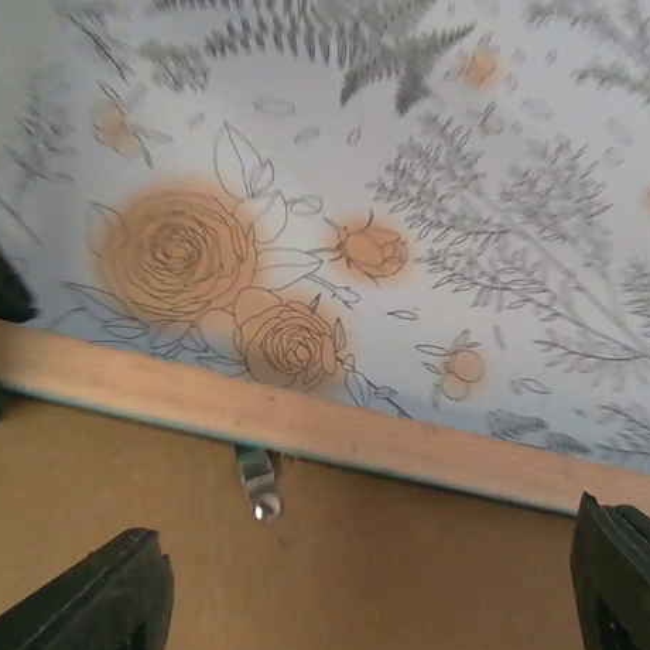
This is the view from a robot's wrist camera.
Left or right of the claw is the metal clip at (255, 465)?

left

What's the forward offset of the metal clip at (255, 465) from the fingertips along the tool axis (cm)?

4.9

